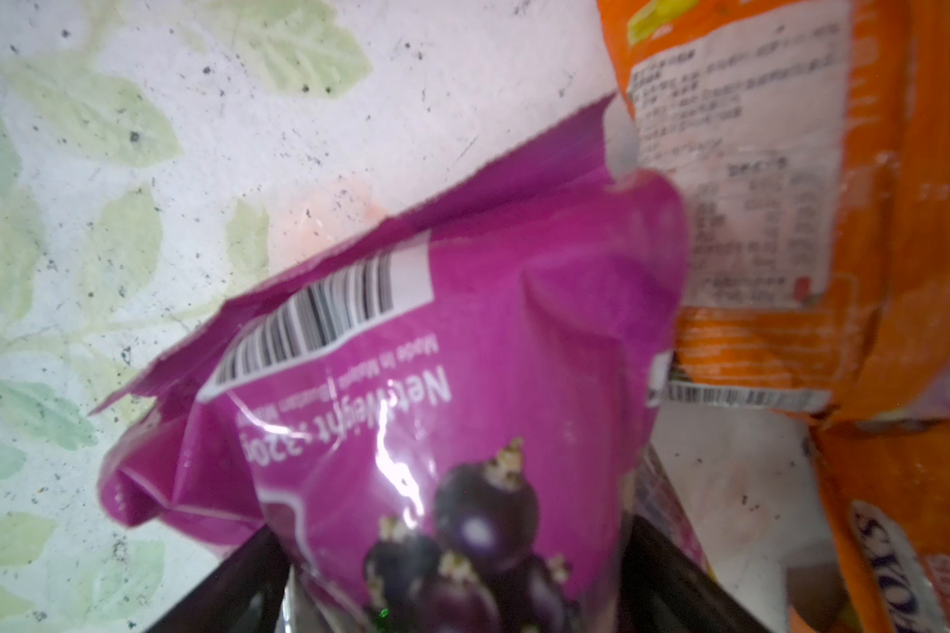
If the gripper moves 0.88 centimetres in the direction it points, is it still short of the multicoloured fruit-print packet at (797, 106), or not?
Yes.
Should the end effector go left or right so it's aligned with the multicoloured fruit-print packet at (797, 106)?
Right.
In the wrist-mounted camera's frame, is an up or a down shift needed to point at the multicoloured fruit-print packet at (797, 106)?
Up.
